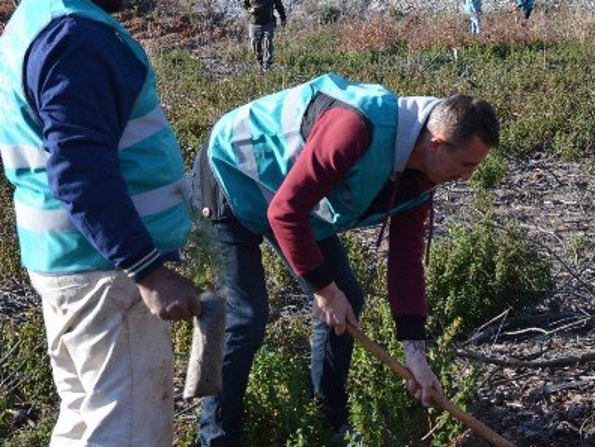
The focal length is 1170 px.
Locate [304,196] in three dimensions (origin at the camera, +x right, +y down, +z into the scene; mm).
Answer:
(23, -80, 3465)

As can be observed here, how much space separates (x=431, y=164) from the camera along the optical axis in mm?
3496

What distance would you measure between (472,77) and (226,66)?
6556 millimetres

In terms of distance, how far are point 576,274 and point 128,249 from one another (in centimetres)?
381

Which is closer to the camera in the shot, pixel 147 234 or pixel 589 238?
pixel 147 234

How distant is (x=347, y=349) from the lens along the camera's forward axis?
4195mm

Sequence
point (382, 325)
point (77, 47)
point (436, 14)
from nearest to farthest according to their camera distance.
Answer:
point (77, 47) → point (382, 325) → point (436, 14)

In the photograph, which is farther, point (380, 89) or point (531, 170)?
point (531, 170)

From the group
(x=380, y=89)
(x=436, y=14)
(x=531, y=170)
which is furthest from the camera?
(x=436, y=14)

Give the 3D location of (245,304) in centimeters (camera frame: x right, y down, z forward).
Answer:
(-17, 27, 396)

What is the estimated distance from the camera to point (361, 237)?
734cm

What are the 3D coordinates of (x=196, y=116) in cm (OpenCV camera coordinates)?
(-97, -104, 1157)

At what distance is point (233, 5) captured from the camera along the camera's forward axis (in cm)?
2683

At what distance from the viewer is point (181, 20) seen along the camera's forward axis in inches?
1042

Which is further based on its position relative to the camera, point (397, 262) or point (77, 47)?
point (397, 262)

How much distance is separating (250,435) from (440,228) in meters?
3.44

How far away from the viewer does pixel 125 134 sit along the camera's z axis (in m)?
3.10

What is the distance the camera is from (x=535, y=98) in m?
11.2

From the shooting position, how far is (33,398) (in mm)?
4690

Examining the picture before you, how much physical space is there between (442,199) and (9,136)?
17.5ft

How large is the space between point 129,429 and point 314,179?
875 mm

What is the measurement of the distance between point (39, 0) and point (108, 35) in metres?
0.20

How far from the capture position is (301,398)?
4138 mm
